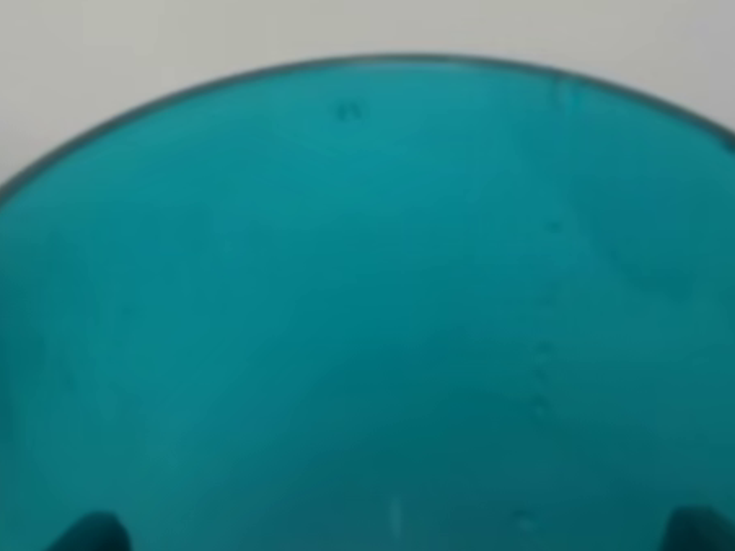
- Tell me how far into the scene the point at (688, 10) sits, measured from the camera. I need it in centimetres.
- 29.8 centimetres.
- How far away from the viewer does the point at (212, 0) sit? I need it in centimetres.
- 35.1 centimetres.
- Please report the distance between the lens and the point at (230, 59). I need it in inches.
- 12.5 inches.
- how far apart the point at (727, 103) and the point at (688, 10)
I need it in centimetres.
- 4.8 centimetres.
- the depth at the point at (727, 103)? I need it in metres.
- 0.264 metres.
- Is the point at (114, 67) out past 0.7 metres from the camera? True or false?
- False.
